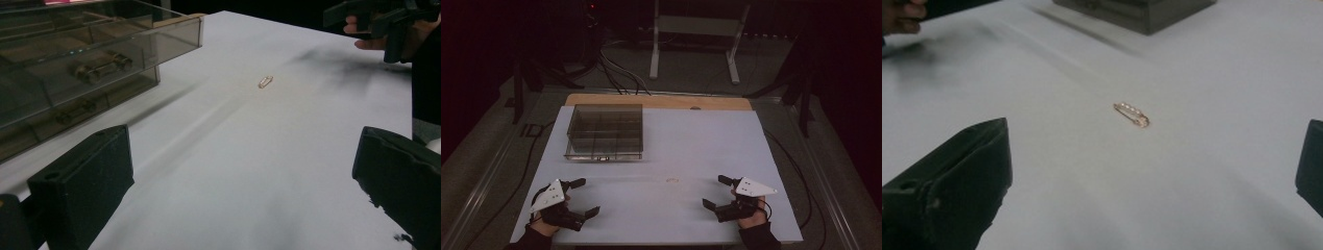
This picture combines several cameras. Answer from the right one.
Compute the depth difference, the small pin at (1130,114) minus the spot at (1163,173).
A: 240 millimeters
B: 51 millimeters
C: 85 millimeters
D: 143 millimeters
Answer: B
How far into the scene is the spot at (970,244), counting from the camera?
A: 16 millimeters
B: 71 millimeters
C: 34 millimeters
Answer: B
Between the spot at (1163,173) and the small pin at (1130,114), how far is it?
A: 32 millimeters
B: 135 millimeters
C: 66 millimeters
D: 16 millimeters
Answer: C
